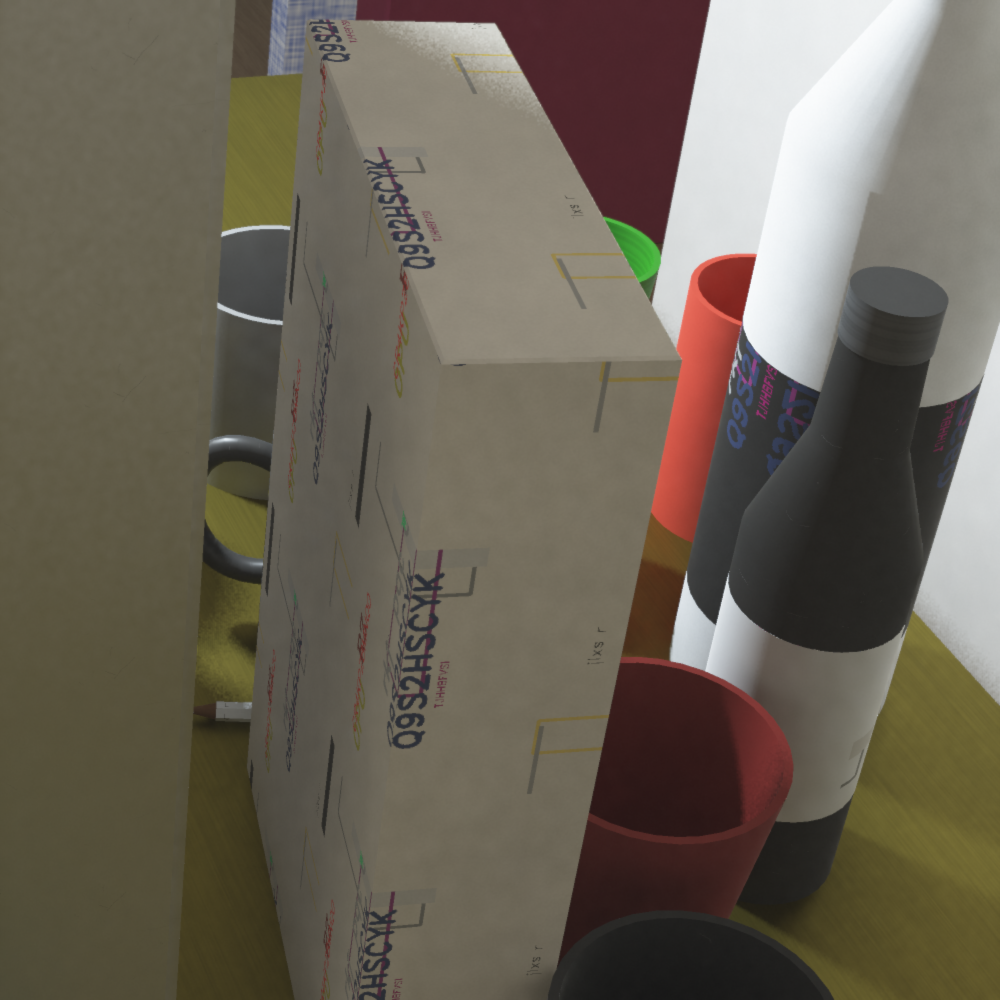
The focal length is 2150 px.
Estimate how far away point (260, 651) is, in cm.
73.6
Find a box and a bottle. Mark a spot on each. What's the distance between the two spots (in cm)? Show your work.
Box: pixel (443, 520), depth ≈ 49.6 cm
Bottle: pixel (833, 571), depth ≈ 67.3 cm
Gap in the image plane ≈ 11.9 cm
Depth gap = 67.3 - 49.6 = 17.7 cm
Straight-line distance = √(gap in the image plane² + depth gap²) = √(11.9² + 17.7²) = 21.3 cm
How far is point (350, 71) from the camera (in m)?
0.59
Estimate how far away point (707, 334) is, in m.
0.88
